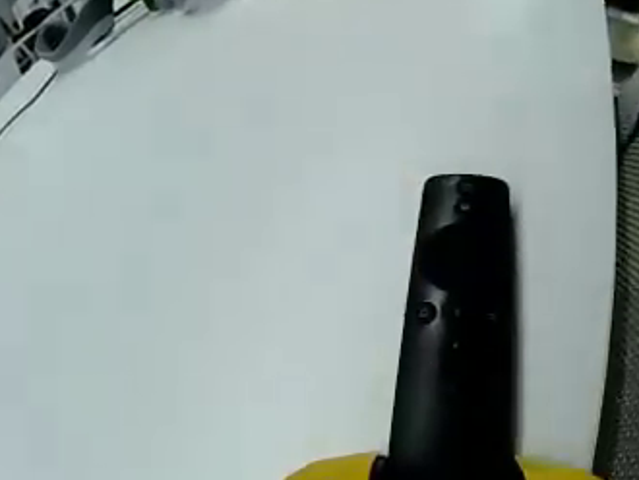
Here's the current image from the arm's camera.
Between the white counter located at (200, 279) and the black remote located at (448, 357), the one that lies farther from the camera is the white counter.
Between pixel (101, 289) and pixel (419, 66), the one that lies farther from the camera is pixel (419, 66).
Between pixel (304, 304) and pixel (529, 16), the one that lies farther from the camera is pixel (529, 16).
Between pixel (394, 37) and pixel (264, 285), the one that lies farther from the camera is pixel (394, 37).
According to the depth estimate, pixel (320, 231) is 18.7cm from the camera.
